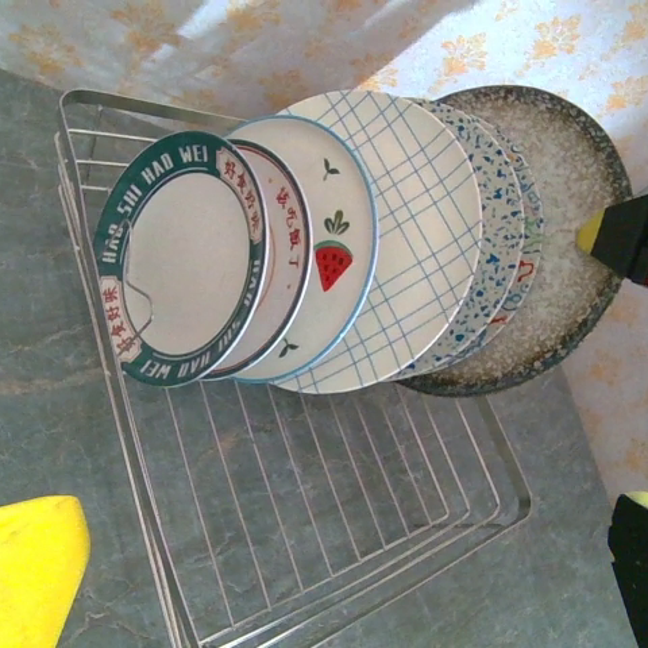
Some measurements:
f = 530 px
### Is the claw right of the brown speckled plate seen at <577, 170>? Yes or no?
No.

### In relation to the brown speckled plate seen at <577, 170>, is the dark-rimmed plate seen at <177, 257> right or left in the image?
Left.

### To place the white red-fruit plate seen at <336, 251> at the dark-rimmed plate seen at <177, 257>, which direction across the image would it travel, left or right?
Left.

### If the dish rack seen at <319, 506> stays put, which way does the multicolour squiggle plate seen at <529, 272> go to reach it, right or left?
Left.

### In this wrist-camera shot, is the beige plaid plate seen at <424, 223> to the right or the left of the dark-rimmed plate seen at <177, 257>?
Right.

